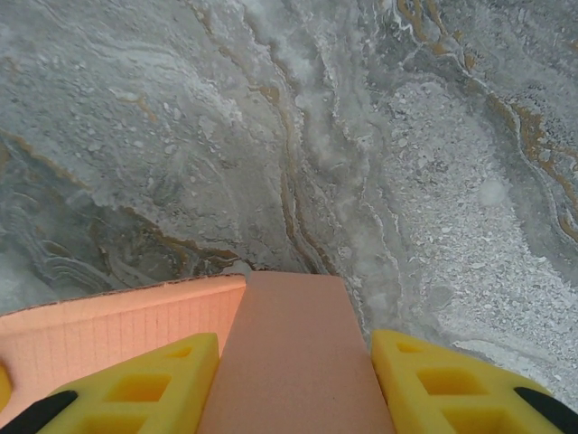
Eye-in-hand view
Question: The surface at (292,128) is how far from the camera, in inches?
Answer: 6.6 in.

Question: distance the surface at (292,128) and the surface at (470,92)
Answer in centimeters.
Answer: They're about 8.4 cm apart.

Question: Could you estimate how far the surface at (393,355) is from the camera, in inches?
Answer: It's 3.0 in away.

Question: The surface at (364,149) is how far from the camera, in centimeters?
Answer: 16.6 cm from the camera.

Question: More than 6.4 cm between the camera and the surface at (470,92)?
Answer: yes

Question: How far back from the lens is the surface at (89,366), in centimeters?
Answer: It's about 16.6 cm away.

